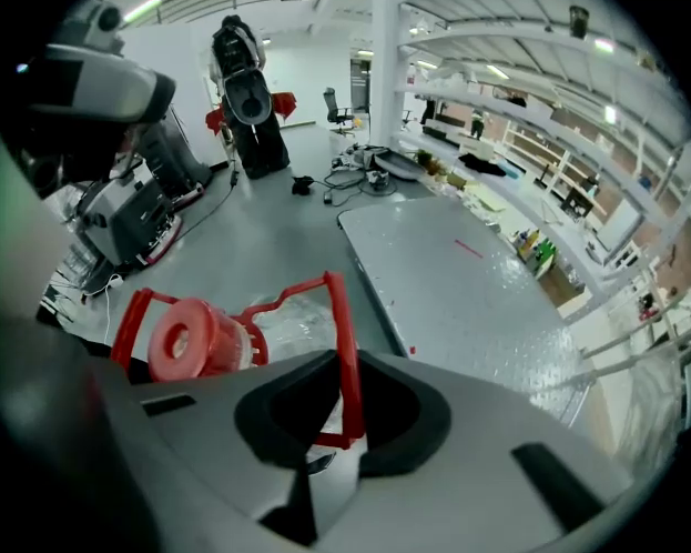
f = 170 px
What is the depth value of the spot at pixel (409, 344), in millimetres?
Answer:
approx. 371 millimetres
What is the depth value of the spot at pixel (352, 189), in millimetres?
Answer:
approx. 1152 millimetres
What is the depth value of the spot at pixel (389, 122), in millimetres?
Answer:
approx. 1208 millimetres
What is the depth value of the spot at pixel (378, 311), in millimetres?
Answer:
approx. 631 millimetres
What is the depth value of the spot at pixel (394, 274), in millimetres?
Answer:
approx. 484 millimetres
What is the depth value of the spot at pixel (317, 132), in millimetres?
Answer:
approx. 2720 millimetres
